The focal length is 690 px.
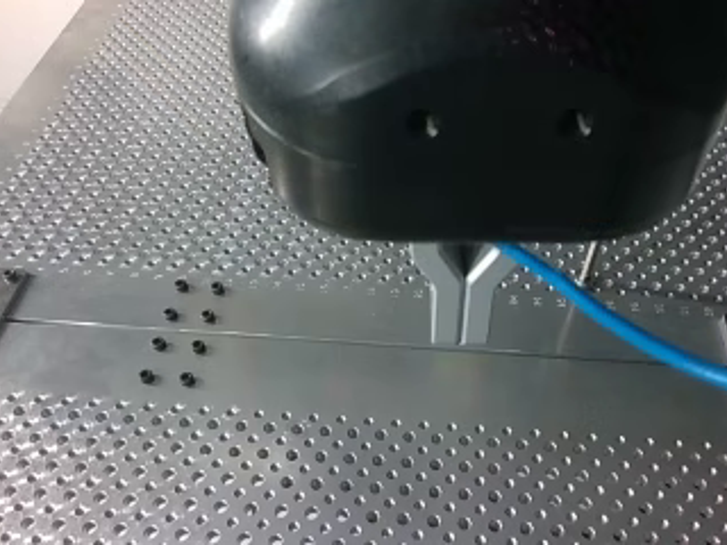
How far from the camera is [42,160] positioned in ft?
2.309

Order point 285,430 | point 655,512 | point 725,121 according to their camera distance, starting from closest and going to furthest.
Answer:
1. point 655,512
2. point 285,430
3. point 725,121

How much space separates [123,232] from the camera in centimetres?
63.4

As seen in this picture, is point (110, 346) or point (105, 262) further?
point (105, 262)

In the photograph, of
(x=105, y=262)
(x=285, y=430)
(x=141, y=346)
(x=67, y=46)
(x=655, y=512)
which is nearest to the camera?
(x=655, y=512)

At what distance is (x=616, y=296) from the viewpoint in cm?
56.7

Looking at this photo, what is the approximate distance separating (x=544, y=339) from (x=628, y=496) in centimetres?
13.5

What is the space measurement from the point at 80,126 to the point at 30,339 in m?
0.278

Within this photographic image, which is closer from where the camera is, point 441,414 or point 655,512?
point 655,512

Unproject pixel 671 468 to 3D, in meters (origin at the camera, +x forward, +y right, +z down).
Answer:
(0.462, 0.213, 0.136)

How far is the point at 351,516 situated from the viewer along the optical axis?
448 millimetres

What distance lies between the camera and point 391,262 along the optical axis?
23.66 inches

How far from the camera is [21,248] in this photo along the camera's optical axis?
622 millimetres

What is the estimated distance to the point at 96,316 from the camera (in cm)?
56.8

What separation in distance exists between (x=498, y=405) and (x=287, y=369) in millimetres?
162

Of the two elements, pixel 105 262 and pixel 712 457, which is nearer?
pixel 712 457

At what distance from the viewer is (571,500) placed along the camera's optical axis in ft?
1.473

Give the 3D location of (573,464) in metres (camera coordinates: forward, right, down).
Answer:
(0.467, 0.146, 0.133)

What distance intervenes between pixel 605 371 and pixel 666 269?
130 millimetres

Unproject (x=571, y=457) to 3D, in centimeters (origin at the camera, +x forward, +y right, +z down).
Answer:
(47.1, 14.5, 12.9)

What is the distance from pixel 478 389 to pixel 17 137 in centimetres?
53.5

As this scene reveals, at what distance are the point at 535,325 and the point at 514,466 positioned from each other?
12.7cm

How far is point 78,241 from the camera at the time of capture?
0.626 m
